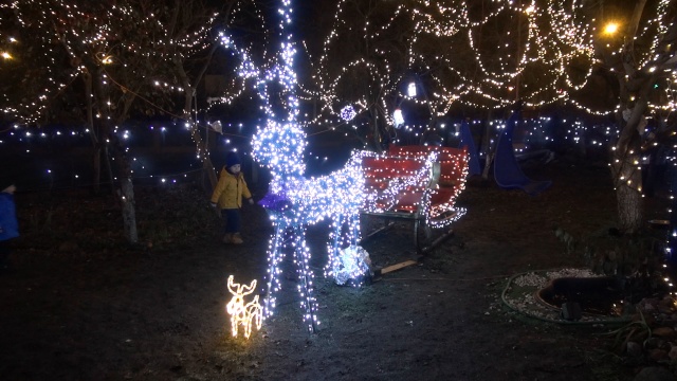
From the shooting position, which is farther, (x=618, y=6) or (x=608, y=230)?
(x=618, y=6)

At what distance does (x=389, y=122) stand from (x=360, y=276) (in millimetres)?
9864

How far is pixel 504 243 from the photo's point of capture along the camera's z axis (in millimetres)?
9234

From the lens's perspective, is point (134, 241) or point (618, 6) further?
point (618, 6)

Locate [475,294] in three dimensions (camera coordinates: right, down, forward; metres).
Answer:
(1.67, 1.27, 6.68)

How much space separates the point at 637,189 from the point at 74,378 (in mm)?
8493

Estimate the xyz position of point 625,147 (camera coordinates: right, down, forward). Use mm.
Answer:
(4581, -683, 8719)

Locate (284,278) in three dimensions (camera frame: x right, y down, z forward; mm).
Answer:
(-752, 1220, 7547)

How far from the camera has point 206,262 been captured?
8141 mm

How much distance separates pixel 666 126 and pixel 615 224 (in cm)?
201

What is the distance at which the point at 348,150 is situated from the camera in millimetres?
29406

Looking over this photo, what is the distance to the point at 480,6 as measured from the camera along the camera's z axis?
1702 centimetres

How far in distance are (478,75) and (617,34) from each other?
24.1 feet

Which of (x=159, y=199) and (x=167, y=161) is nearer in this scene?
(x=159, y=199)

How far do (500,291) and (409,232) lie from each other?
144 inches

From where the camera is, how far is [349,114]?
1630cm

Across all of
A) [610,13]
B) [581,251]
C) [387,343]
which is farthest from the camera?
[610,13]

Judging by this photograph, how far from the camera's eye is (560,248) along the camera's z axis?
8688 mm

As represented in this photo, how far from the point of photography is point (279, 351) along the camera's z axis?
5250 millimetres

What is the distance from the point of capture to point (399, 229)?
34.3 feet

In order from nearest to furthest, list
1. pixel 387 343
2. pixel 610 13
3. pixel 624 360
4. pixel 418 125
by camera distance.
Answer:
1. pixel 624 360
2. pixel 387 343
3. pixel 610 13
4. pixel 418 125

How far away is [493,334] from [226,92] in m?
13.3

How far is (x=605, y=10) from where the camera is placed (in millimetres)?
10258
